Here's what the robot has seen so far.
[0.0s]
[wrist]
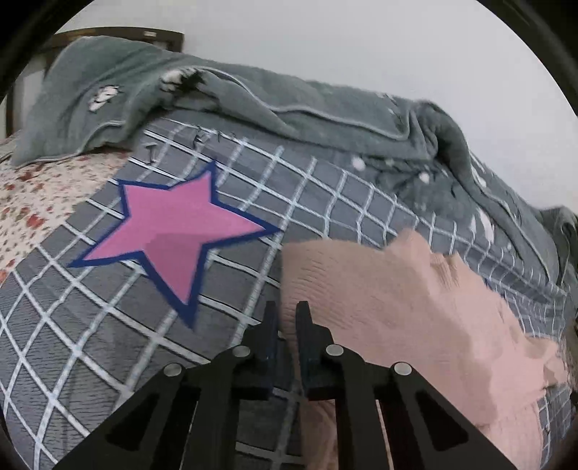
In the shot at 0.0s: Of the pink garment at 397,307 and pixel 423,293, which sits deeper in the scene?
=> pixel 423,293
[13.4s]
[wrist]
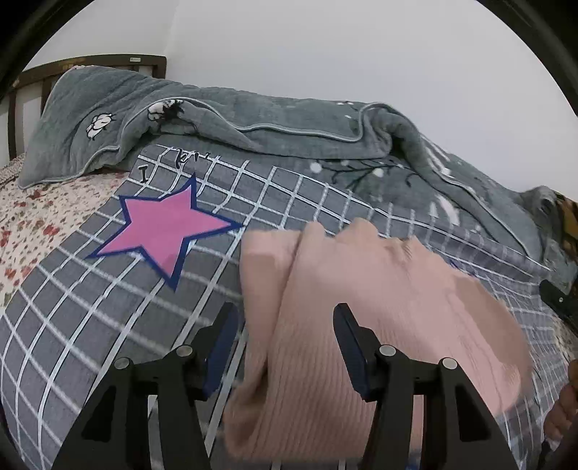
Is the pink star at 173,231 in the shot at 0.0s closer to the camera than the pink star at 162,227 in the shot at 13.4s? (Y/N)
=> Y
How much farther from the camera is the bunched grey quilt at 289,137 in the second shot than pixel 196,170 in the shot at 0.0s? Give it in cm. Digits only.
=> 10.9
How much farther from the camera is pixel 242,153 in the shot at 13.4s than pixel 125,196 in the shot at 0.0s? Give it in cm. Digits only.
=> 14.9
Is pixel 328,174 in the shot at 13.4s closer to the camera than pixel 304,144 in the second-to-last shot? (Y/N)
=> N
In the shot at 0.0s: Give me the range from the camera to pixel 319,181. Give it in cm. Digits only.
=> 25.4
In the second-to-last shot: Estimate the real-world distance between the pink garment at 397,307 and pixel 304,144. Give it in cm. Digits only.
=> 23.3
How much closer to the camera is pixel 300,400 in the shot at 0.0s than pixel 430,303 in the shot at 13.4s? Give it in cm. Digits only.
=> 10.3
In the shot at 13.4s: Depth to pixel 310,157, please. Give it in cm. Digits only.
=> 34.8
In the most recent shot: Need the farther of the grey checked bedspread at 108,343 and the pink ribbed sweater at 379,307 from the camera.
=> pink ribbed sweater
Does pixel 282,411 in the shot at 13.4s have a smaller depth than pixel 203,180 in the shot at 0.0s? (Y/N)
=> Y
